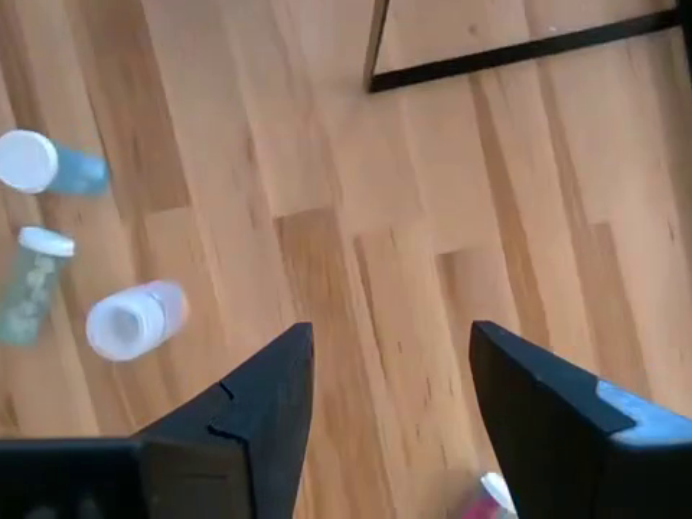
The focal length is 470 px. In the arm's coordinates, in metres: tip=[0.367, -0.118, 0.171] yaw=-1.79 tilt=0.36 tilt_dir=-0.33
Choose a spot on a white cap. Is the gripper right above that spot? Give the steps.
White cap: pixel (23, 153)
Where the gripper would land: (361, 290)
Gap right in the image: about -0.158 m
Gap up in the image: about 0.066 m
Image right, in the arm's axes = (cos(yaw), sin(yaw)) = (cos(-1.79), sin(-1.79)) = (-0.217, -0.976)
Image up, in the arm's axes = (-sin(yaw), cos(yaw)) = (0.976, -0.217)
Move = gap right * image right + gap up * image up = -0.158 * (-0.217, -0.976) + 0.066 * (0.976, -0.217) = (0.099, 0.140) m
Target = tip + move = (0.367, -0.118) + (0.099, 0.140) = (0.466, 0.022) m
Length of the move = sqrt(0.099^2 + 0.140^2) = 0.171 m
Lined up (within 0.02 m)? 0.171 >= 0.02, so no
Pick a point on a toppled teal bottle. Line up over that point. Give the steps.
Toppled teal bottle: pixel (46, 247)
Where the gripper would land: (361, 290)
Gap right in the image: about -0.171 m
Gap up in the image: about 0.024 m
Image right, in the arm's axes = (cos(yaw), sin(yaw)) = (cos(-1.79), sin(-1.79)) = (-0.217, -0.976)
Image up, in the arm's axes = (-sin(yaw), cos(yaw)) = (0.976, -0.217)
Move = gap right * image right + gap up * image up = -0.171 * (-0.217, -0.976) + 0.024 * (0.976, -0.217) = (0.061, 0.162) m
Target = tip + move = (0.367, -0.118) + (0.061, 0.162) = (0.428, 0.044) m
Length of the move = sqrt(0.061^2 + 0.162^2) = 0.173 m
Lined up before the move (within 0.02 m)? 0.173 >= 0.02, so no
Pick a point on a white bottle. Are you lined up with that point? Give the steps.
White bottle: pixel (136, 317)
Where the gripper would land: (361, 290)
Gap right in the image: about -0.109 m
Gap up in the image: about -0.009 m
Image right, in the arm's axes = (cos(yaw), sin(yaw)) = (cos(-1.79), sin(-1.79)) = (-0.217, -0.976)
Image up, in the arm's axes = (-sin(yaw), cos(yaw)) = (0.976, -0.217)
Move = gap right * image right + gap up * image up = -0.109 * (-0.217, -0.976) + (-0.009) * (0.976, -0.217) = (0.015, 0.108) m
Target = tip + move = (0.367, -0.118) + (0.015, 0.108) = (0.382, -0.010) m
Length of the move = sqrt(0.015^2 + 0.108^2) = 0.109 m
Lined up (within 0.02 m)? 0.109 >= 0.02, so no
